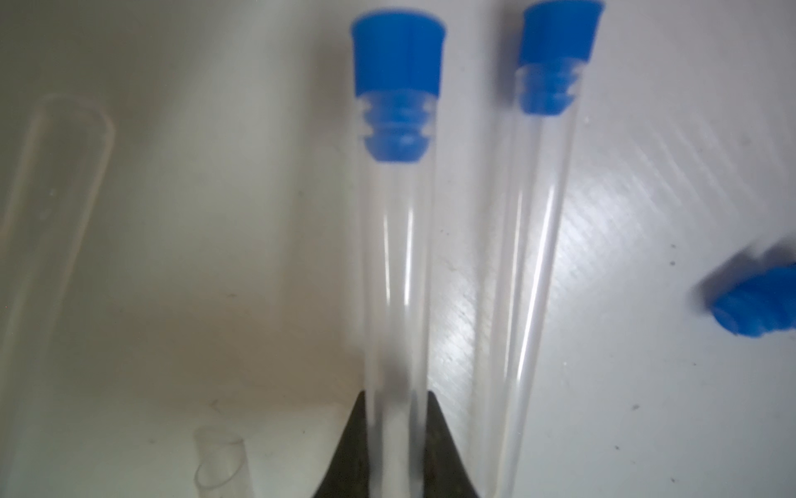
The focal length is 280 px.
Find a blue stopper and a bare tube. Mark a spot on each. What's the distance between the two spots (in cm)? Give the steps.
Blue stopper: at (559, 32), depth ≈ 6.2 cm
Bare tube: at (67, 146), depth ≈ 7.3 cm
Gap across the image ≈ 12.4 cm
Depth gap = 7.3 - 6.2 = 1.1 cm
Total distance = √(gap across the image² + depth gap²) = √(12.4² + 1.1²) = 12.4 cm
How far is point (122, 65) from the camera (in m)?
0.07
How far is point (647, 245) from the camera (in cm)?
8.7
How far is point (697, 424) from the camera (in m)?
0.11
